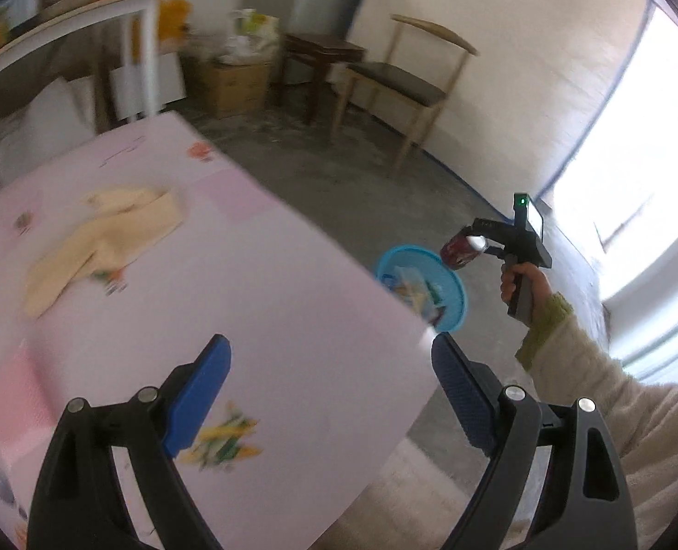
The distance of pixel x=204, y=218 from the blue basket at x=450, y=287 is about 621mm.
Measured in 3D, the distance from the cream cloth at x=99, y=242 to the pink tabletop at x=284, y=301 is 196mm.
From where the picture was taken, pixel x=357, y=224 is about 995mm away.
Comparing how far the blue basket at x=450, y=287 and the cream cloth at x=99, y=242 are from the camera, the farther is the blue basket.
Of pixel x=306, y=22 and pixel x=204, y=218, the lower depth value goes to pixel x=204, y=218.
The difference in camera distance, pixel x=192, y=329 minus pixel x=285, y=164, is -869mm.
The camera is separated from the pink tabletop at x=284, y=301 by 250mm.
